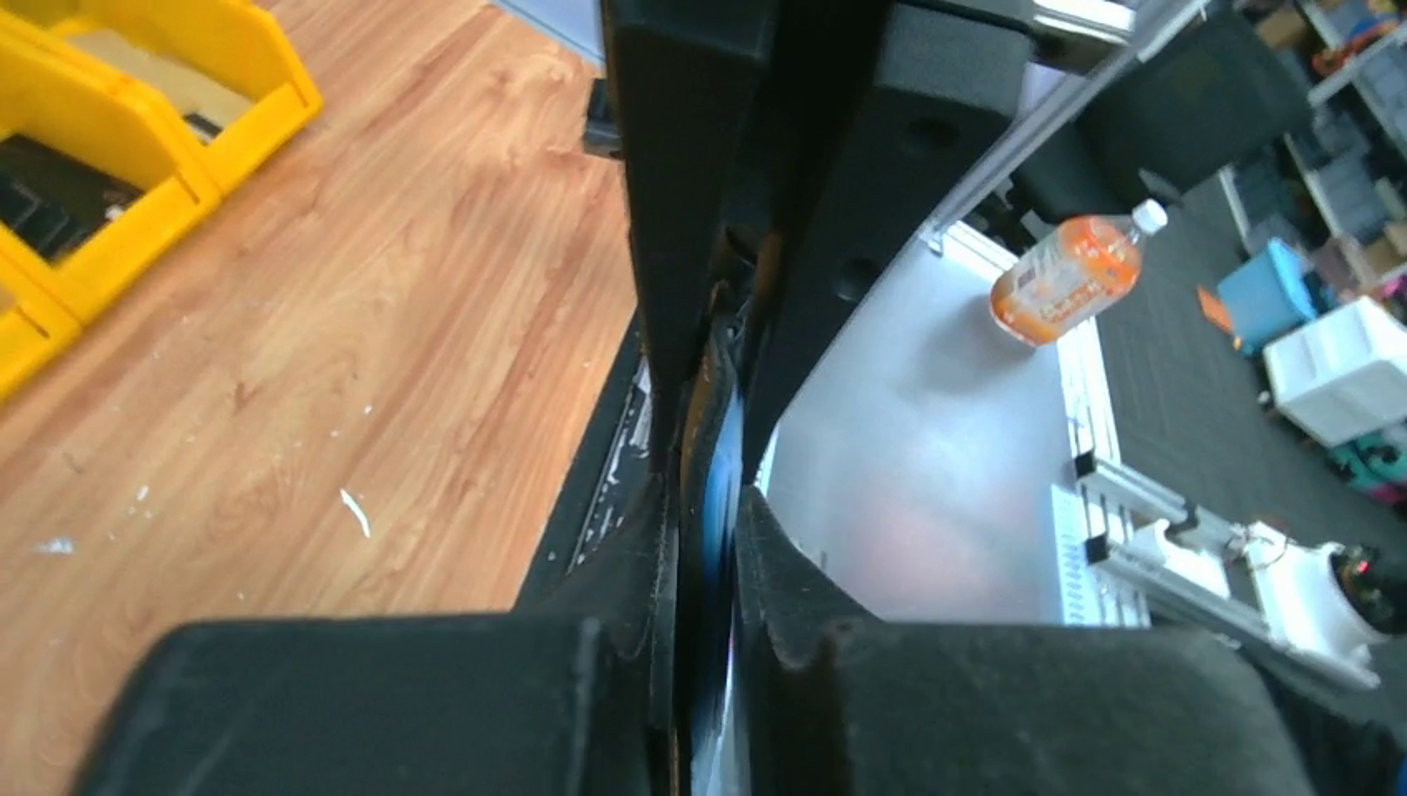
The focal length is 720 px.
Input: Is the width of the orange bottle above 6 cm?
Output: Yes
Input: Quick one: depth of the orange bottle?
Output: I'd estimate 79.8 cm.
